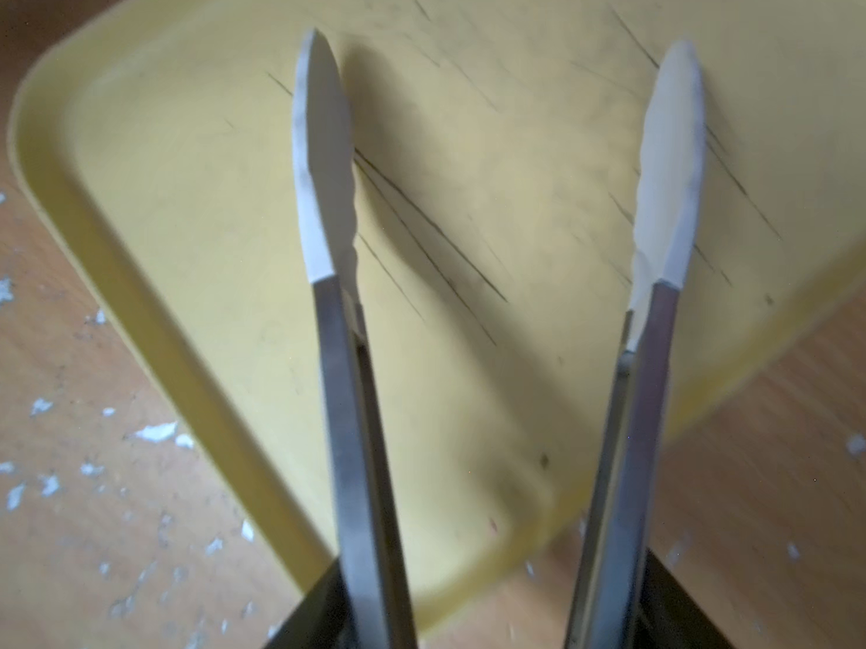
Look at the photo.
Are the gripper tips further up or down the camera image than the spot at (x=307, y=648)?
up
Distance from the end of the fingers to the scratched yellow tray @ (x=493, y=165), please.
11.8 centimeters
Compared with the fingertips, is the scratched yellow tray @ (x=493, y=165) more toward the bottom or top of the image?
top
